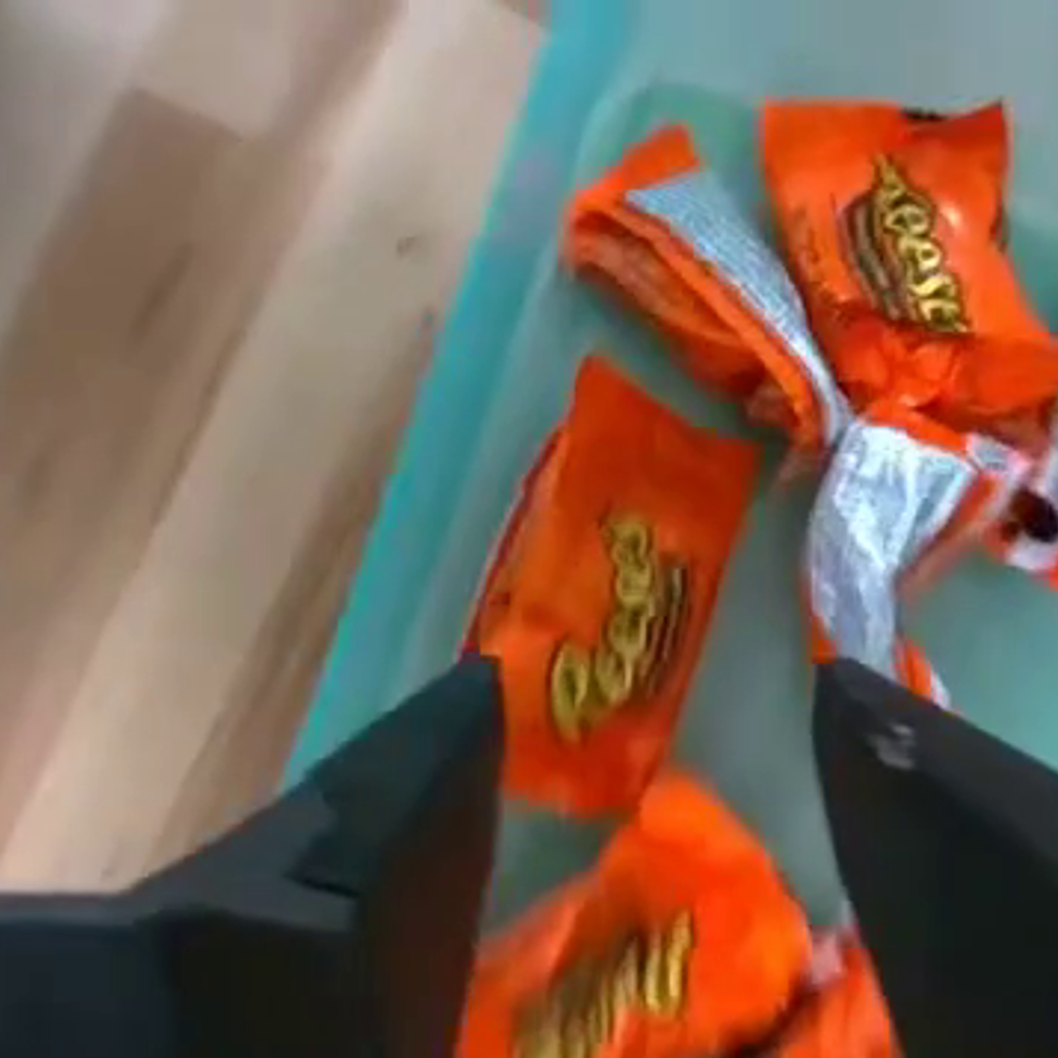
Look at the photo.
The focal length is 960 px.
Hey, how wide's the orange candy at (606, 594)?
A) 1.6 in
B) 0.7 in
A)
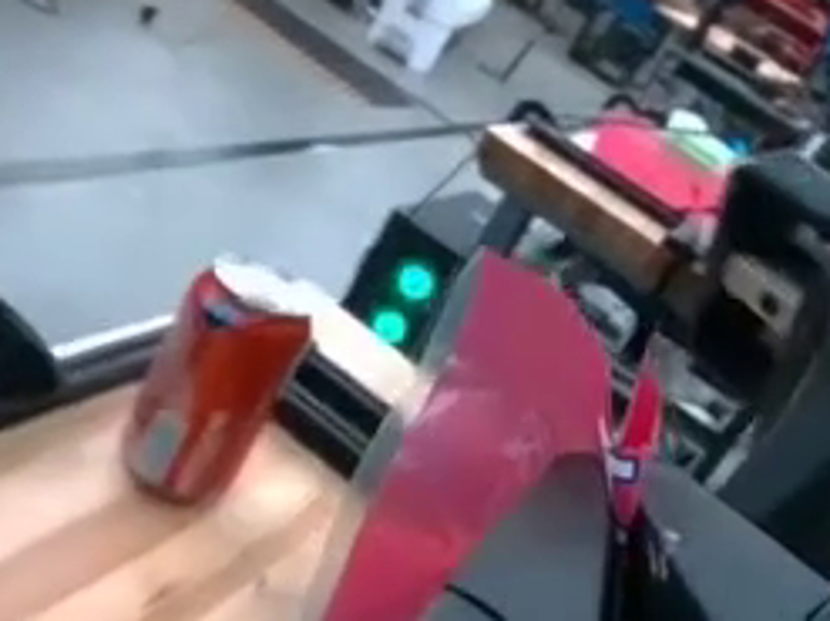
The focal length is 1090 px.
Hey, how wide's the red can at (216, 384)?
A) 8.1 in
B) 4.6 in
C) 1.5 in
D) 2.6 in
D)
